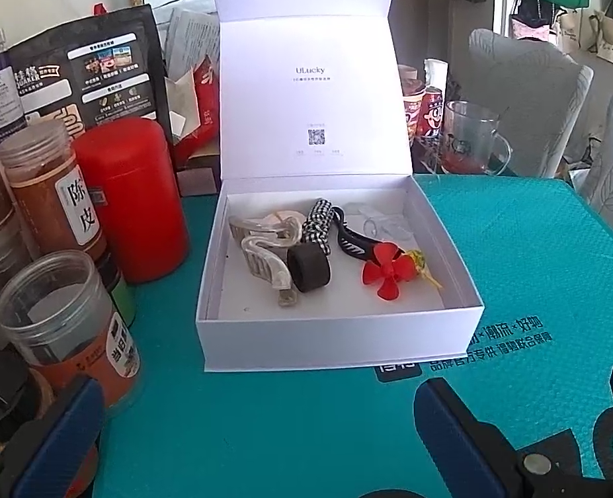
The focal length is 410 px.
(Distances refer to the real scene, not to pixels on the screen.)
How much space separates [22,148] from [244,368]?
23.7cm

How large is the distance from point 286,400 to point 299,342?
46 mm

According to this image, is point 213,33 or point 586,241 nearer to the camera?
point 586,241

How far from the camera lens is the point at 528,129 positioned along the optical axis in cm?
82.2

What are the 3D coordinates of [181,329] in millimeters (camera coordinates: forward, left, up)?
(345, 111, -71)

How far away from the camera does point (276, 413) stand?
0.922 feet

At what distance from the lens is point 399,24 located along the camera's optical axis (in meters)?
3.071

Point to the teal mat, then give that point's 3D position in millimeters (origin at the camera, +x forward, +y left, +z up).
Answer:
(522,280), at (398, -237, -31)

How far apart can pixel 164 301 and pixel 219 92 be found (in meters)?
0.256

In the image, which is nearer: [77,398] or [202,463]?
[77,398]

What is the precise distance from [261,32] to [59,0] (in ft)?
1.355

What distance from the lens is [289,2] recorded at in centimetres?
44.2

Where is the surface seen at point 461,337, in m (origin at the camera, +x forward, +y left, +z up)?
(0.304, -0.126, -0.069)

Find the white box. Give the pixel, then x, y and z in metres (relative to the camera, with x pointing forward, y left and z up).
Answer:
(337, 332), at (0.289, -0.023, -0.060)

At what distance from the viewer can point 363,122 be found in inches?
18.04

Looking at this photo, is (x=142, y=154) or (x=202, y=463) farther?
(x=142, y=154)

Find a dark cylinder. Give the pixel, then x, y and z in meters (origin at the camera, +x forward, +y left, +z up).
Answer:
(309, 270), at (0.362, -0.002, -0.019)

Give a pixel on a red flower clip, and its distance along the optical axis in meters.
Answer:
[383, 273], 0.372 meters

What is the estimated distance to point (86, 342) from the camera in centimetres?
23.1

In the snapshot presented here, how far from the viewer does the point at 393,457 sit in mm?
251

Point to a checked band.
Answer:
(315, 223)

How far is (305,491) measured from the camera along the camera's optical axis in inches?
9.14
